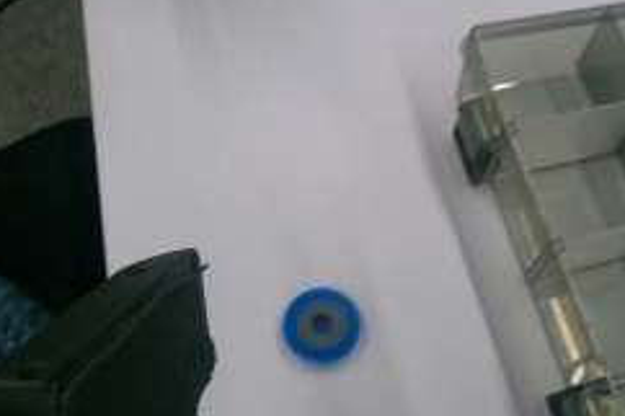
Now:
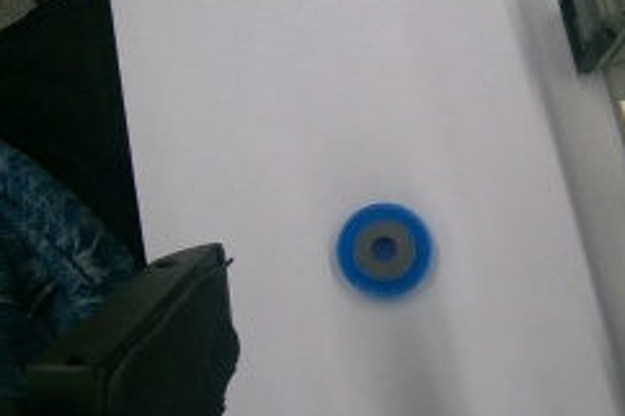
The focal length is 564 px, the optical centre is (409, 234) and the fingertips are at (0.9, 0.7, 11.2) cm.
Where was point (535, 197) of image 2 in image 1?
[444, 279]
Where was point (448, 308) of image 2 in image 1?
[377, 371]
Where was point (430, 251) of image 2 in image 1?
[359, 325]
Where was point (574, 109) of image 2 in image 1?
[470, 211]
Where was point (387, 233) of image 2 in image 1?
[324, 310]
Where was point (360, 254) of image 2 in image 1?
[302, 329]
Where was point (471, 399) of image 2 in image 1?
out of view
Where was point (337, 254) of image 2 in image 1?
[282, 330]
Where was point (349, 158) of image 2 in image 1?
[292, 253]
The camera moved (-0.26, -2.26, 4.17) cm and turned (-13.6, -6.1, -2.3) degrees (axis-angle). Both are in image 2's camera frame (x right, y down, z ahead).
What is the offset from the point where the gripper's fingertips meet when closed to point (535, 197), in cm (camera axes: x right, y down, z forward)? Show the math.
Same point in image 1: (444, 279)
Lens distortion: small
Without the rotation = (444, 279) rotated by (13.6, 6.1, 2.3) degrees = (507, 147)
Shift in y = 147 - 197 = -50 px
Pixels from centre = 147 - 234 = -87 px
Depth = (focal length · move down - pixels from centre · move ahead) / shift = (564 · (-2.26) - (-87) · 4.17) / (-50) = (-1274.64 - (-362.79)) / (-50) = -911.85 / (-50) = 18.2 cm
Right of the camera = (x - centre x) · depth / focal length = (535 - 409) · 18.2 / 564 = 4.1 cm
Down from the camera = (y - centre y) · depth / focal length = (197 - 234) · 18.2 / 564 = -1.2 cm
Offset = (right, down, depth) - fingertips = (4.1, -1.2, 18.2) - (0.9, 0.7, 11.2) = (3.2, -1.9, 7.0) cm
Between the fingers? no
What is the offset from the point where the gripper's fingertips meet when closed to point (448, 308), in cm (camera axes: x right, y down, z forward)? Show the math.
Same point in image 1: (377, 371)
Lens distortion: small
Without the rotation = (377, 371) rotated by (13.6, 6.1, 2.3) degrees = (435, 234)
Shift in y = 234 - 308 = -74 px
Pixels from centre = 234 - 234 = 0 px
Depth = (focal length · move down - pixels from centre · move ahead) / shift = (564 · (-2.26) - 0 · 4.17) / (-74) = (-1274.64 - 0) / (-74) = -1274.64 / (-74) = 17.2 cm
Right of the camera = (x - centre x) · depth / focal length = (448 - 409) · 17.2 / 564 = 1.2 cm
Down from the camera = (y - centre y) · depth / focal length = (308 - 234) · 17.2 / 564 = 2.3 cm
Offset = (right, down, depth) - fingertips = (1.2, 2.3, 17.2) - (0.9, 0.7, 11.2) = (0.3, 1.6, 6.0) cm
Between the fingers? no
